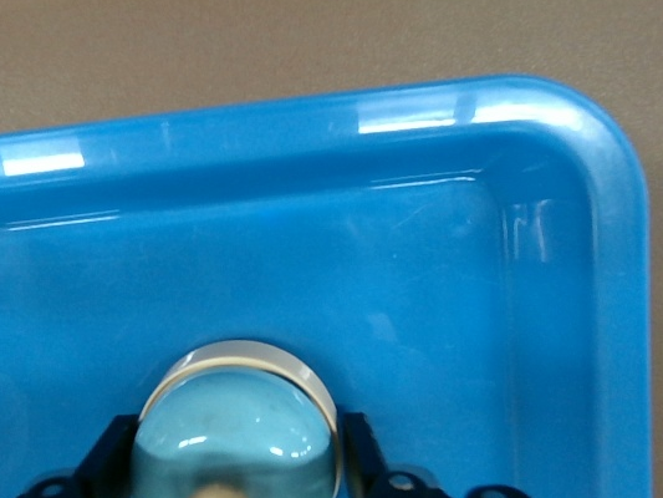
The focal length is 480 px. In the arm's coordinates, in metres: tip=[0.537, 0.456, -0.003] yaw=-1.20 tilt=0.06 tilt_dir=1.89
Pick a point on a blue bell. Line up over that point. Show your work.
Blue bell: pixel (239, 442)
Where the gripper would land: (239, 432)
Offset right in the image ≈ 0.005 m
Offset up in the image ≈ 0.018 m, ignoring height (the point only appears below the landing spot because of the viewpoint)
Image right, in the arm's axes = (cos(yaw), sin(yaw)) = (cos(-1.20), sin(-1.20)) = (0.362, -0.932)
Image up, in the arm's axes = (-sin(yaw), cos(yaw)) = (0.932, 0.362)
Move = offset right × image right + offset up × image up = 0.005 × (0.362, -0.932) + 0.018 × (0.932, 0.362) = (0.019, 0.002) m
Target = tip + move = (0.537, 0.456) + (0.019, 0.002) = (0.556, 0.458) m
Distance to move = √(0.019² + 0.002²) = 0.019 m
Lined up before moving (within 0.02 m)? 0.019 < 0.02, so yes
